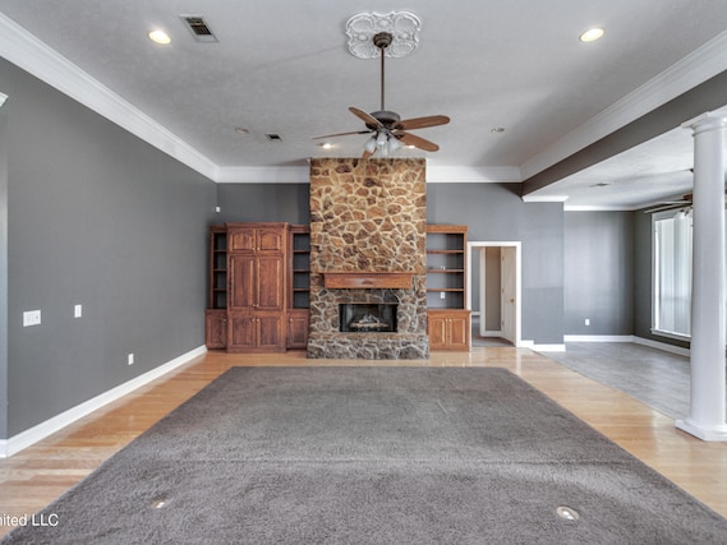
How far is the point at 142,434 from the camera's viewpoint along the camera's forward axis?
333 centimetres

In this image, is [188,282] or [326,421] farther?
[188,282]

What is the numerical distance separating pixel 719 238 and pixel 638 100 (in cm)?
179

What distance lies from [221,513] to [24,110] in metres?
3.65

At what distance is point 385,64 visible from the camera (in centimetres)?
356

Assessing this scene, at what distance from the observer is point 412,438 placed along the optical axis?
10.9ft

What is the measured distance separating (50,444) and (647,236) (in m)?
10.4

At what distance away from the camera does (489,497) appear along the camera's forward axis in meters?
2.45

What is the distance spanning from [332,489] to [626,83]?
4.78 m

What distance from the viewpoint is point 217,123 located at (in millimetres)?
5029

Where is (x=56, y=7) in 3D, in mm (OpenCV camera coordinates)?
(-2304, -1995, 2732)

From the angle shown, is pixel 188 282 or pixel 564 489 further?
pixel 188 282

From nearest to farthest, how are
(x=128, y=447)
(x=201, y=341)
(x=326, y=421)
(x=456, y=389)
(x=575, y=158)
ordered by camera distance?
1. (x=128, y=447)
2. (x=326, y=421)
3. (x=456, y=389)
4. (x=575, y=158)
5. (x=201, y=341)

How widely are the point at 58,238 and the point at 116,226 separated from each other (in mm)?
869

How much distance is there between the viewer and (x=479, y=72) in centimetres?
375

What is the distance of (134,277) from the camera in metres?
4.68

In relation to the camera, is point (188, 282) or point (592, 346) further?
point (592, 346)

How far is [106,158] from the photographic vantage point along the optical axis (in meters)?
4.16

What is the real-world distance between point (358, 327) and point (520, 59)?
4.78m

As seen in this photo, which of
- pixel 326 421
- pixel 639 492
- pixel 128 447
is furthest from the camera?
pixel 326 421

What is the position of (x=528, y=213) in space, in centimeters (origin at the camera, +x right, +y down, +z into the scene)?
(326, -116, 743)

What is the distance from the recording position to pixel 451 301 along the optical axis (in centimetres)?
737

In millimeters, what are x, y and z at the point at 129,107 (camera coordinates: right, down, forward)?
(-2846, -2004, 4447)
